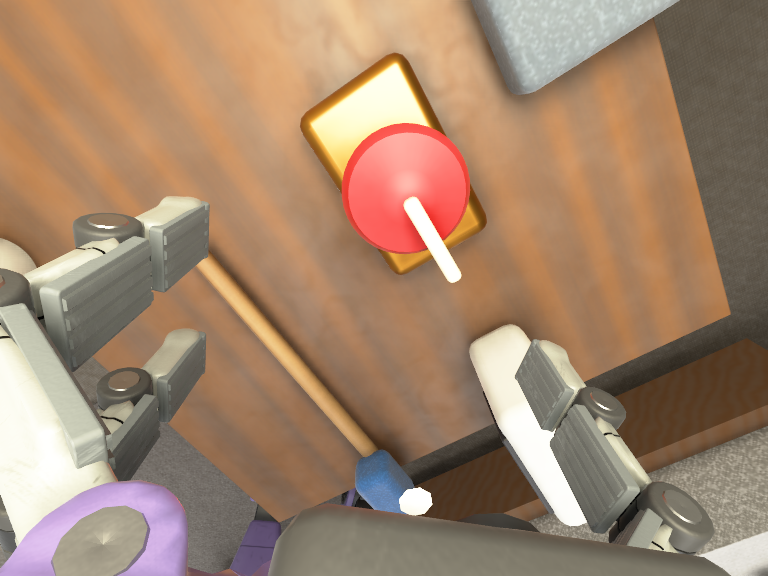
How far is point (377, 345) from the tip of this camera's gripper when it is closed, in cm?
19.0

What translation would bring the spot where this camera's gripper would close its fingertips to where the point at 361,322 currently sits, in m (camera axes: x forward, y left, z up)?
(0.177, 0.015, -0.014)

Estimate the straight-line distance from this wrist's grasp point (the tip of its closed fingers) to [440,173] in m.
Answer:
0.086

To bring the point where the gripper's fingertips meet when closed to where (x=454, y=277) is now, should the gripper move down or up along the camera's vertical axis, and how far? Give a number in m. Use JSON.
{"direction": "up", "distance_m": 0.021}

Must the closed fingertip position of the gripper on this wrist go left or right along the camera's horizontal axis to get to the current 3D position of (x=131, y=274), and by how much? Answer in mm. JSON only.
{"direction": "left", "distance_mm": 57}

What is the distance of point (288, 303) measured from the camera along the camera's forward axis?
1.053 ft

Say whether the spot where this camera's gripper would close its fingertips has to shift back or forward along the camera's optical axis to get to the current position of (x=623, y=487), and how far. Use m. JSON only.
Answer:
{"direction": "back", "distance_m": 0.054}

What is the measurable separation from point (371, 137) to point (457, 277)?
8.2 cm

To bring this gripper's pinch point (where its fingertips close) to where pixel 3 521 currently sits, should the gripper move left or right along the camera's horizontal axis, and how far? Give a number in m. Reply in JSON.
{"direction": "left", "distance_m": 0.079}

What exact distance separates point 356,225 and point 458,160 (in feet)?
0.199

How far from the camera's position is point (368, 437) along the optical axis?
37.8cm

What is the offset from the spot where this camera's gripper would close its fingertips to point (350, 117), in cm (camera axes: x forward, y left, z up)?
(8.3, 1.6, 12.1)

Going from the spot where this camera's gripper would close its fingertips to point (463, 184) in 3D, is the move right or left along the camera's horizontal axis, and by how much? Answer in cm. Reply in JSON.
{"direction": "right", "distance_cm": 4.5}

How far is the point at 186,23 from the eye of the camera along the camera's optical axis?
0.786 ft

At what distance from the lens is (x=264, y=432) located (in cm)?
37.8

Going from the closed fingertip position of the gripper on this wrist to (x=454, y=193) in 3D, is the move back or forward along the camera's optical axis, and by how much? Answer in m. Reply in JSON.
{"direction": "forward", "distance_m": 0.039}

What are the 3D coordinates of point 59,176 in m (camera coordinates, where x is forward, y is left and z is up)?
(0.275, 0.233, 0.080)

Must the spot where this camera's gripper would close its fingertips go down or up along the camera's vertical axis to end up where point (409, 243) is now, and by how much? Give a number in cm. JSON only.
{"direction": "up", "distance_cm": 3.9}

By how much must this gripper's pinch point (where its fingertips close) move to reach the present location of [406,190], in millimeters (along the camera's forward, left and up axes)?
(31, -15, 63)

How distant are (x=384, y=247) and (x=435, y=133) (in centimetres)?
6.2
